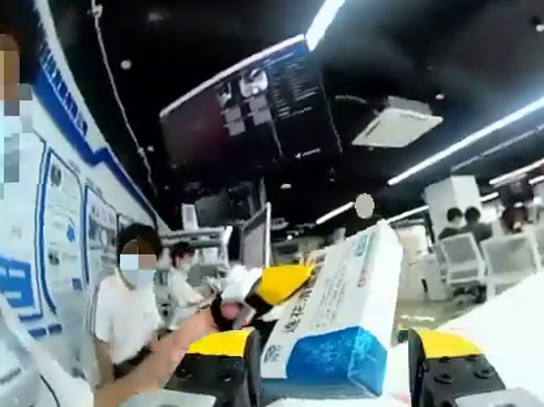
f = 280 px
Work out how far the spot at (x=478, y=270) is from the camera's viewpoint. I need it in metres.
2.019 m.
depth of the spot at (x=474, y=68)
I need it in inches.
83.4 in.
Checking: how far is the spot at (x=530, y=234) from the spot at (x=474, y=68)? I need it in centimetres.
197.9 cm.
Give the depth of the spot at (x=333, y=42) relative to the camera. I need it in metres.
2.089 m.
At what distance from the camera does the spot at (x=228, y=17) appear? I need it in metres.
1.765 m.
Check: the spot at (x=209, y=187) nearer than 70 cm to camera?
No.
